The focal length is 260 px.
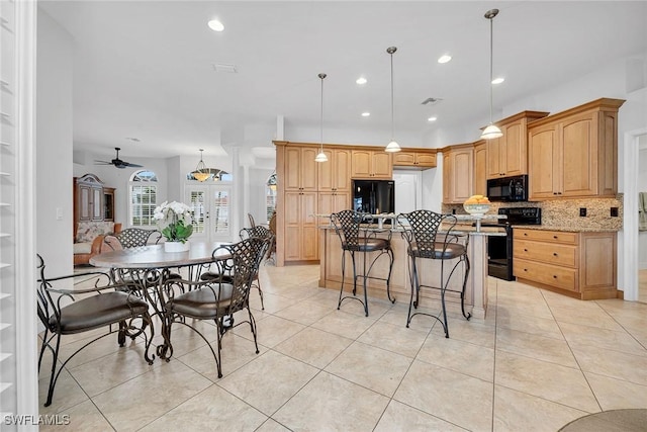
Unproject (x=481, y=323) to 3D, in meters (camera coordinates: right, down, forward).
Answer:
(1.55, 1.05, 2.60)

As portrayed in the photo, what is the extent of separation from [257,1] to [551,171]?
428 cm

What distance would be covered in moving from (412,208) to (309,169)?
8.96 feet

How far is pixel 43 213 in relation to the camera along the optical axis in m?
2.39

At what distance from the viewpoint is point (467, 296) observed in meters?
2.78

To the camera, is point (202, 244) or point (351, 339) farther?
point (202, 244)

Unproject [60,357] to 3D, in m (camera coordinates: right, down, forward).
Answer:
(-2.00, 1.08, 2.01)

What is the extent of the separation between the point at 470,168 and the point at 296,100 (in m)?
3.64

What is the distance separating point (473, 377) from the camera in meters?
1.75

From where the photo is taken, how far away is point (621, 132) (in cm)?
328

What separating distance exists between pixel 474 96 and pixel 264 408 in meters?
5.03

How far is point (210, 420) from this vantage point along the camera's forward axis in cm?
141

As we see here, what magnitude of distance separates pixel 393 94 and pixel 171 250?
3849mm

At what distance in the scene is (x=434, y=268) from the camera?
2957 mm

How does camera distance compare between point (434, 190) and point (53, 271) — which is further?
point (434, 190)

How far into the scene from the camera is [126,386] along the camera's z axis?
167 cm

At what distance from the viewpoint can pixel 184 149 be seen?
7793mm

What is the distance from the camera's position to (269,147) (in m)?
5.98

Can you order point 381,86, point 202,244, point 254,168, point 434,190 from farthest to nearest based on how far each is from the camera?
point 254,168, point 434,190, point 381,86, point 202,244

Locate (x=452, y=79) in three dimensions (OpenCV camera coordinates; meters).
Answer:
(1.83, -1.93, 3.75)

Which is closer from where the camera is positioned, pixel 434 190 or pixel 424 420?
pixel 424 420

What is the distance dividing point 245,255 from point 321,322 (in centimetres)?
119

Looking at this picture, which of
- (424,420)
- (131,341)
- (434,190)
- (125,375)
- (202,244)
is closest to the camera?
(424,420)
